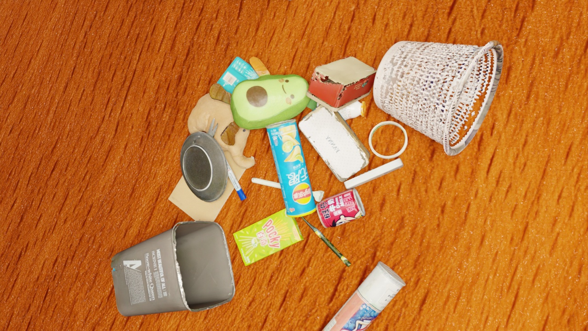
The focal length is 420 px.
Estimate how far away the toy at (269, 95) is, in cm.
99.1
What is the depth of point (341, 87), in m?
0.88
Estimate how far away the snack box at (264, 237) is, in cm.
101.0
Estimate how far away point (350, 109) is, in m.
0.94
